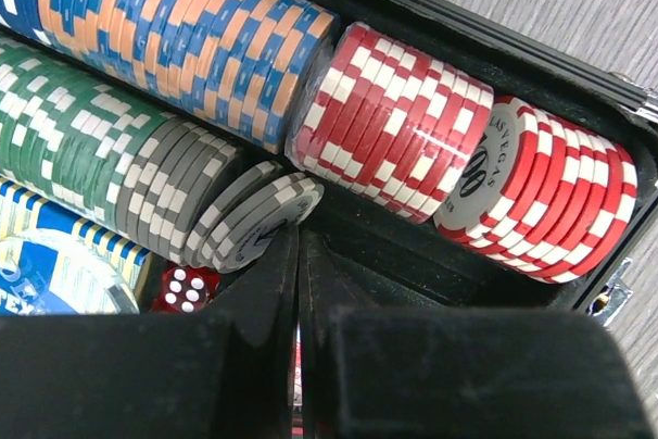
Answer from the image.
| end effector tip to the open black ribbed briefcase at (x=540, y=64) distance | 8.4 centimeters. |
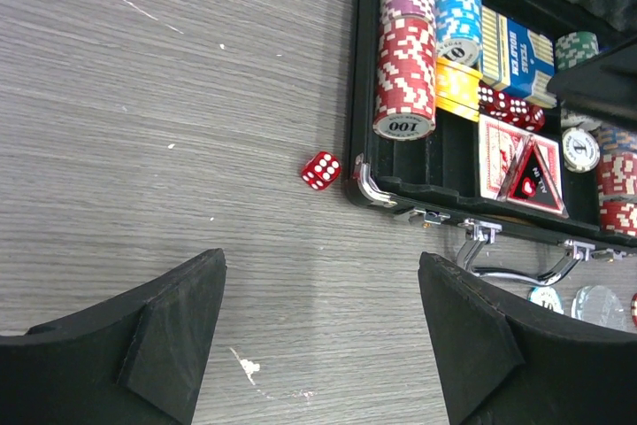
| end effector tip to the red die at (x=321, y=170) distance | 9.0 centimeters. |
